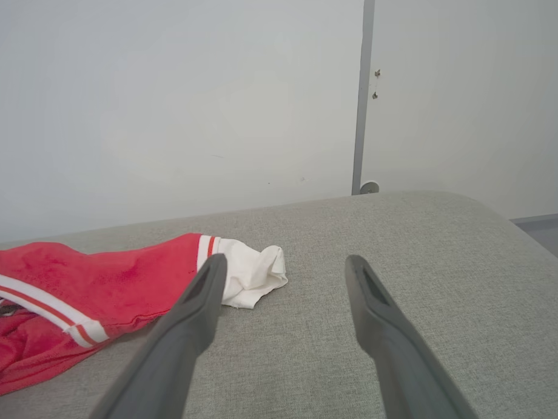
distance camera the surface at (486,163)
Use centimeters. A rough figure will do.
Depth: 67 cm.
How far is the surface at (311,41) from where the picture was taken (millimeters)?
Depth: 445 mm.
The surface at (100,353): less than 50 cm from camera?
yep
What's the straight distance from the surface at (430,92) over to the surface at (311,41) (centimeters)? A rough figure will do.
Somewhere around 27 cm.
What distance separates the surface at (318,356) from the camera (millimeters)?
218 mm from the camera.
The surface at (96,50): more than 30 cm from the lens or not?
yep
